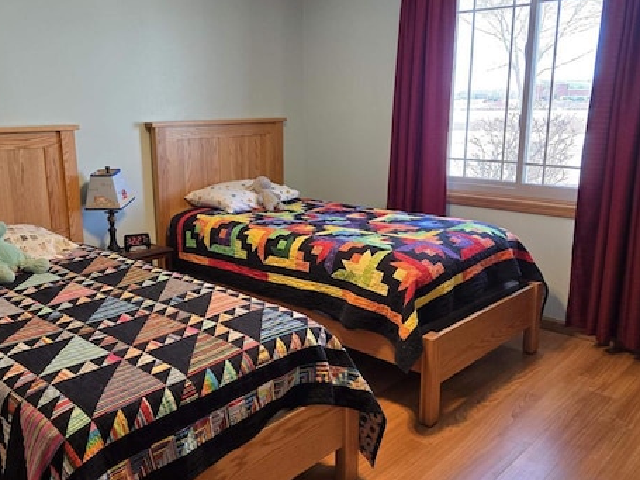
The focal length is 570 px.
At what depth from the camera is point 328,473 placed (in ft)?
7.16

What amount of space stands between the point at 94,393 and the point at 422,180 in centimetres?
282

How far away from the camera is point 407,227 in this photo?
3.13 m

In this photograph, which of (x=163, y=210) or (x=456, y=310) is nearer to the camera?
(x=456, y=310)

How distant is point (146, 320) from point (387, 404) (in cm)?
127

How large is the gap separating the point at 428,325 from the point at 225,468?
1.19m

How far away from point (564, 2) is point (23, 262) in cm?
317

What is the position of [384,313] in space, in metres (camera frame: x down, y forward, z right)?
(0.32, 2.51, 0.28)

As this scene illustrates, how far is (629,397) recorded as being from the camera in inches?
109

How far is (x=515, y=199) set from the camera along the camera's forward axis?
3.61 m

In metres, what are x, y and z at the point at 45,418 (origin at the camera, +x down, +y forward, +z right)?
(0.44, 1.39, -0.68)

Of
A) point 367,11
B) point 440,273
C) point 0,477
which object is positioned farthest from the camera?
point 367,11

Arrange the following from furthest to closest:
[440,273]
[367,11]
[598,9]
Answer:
[367,11], [598,9], [440,273]

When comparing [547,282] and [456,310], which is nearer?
[456,310]

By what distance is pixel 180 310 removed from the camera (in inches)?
79.9

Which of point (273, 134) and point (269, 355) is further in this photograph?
point (273, 134)

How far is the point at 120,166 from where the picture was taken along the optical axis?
11.3 feet

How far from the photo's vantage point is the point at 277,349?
5.93 feet

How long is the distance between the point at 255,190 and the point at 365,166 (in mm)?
918

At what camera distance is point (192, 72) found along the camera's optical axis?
376cm

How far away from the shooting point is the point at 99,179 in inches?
124

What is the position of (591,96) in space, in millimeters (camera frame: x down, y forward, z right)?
(-774, 3133, 1459)

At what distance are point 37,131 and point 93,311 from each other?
1.46m
